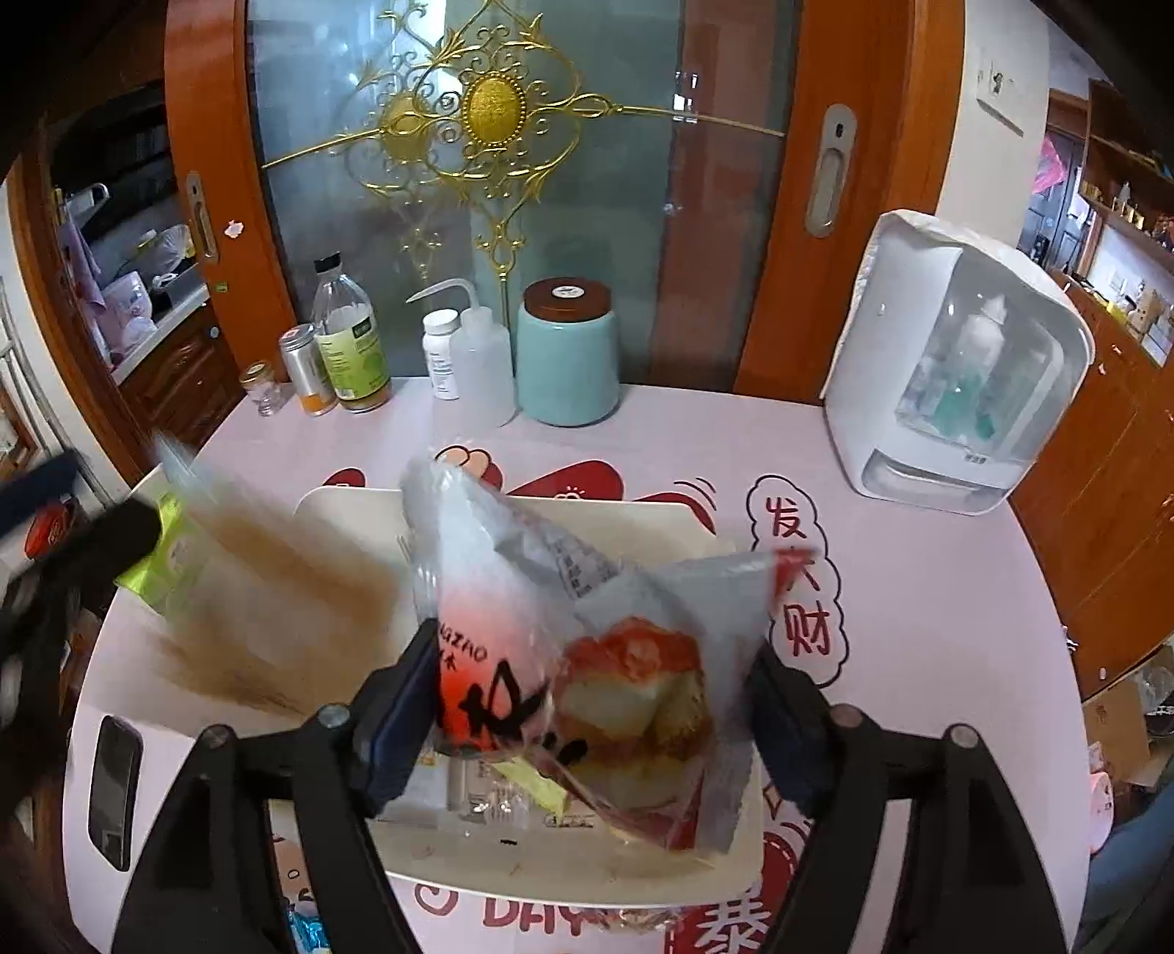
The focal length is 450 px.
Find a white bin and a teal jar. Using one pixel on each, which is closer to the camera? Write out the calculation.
White bin: pixel (587, 873), depth ≈ 19.8 cm
Teal jar: pixel (569, 352), depth ≈ 40.0 cm
Comparison: 19.8 < 40.0
Answer: white bin
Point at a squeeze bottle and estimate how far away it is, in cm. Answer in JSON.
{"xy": [480, 367], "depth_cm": 41.7}
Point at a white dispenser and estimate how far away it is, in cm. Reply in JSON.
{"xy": [954, 367], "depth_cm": 29.6}
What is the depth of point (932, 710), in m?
0.268
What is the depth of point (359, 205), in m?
0.390
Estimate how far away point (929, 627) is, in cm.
31.9
